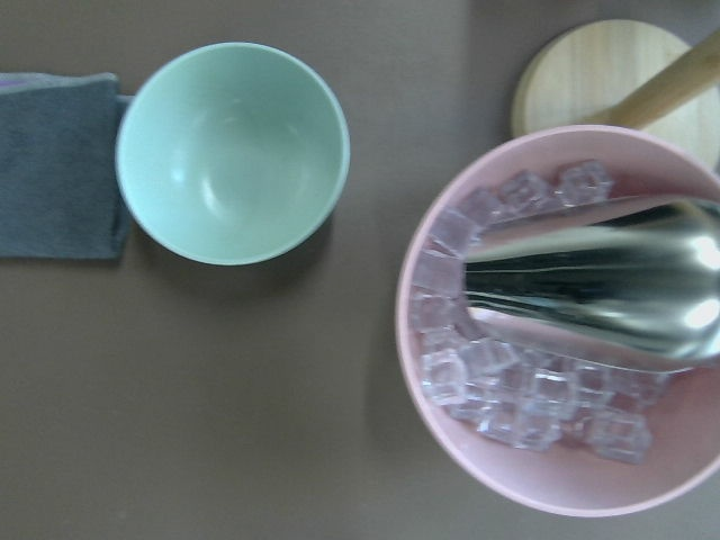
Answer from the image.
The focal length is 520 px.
Pixel 421,82 has a depth from the camera of 15 inches.
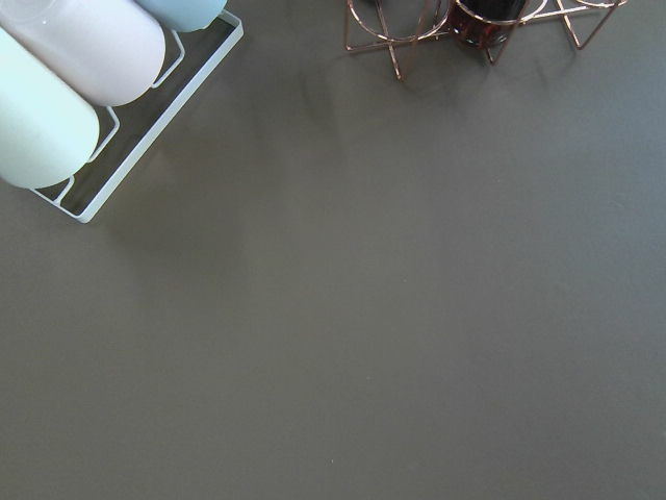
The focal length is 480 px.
Pixel 182,432 has a depth from the camera of 14 inches.
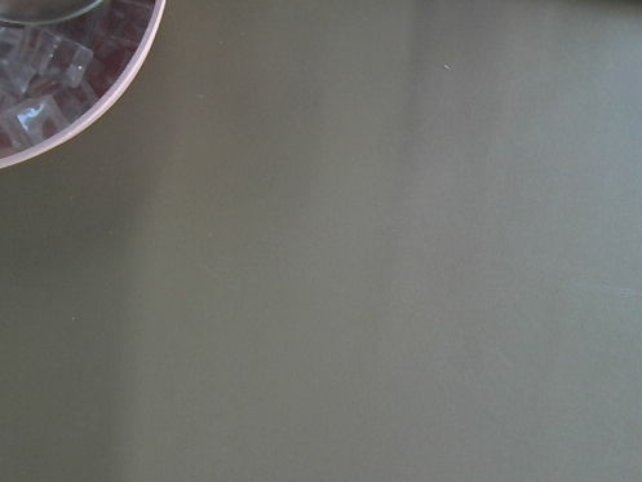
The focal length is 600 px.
Pixel 284,253 has a depth from the camera of 14 inches.
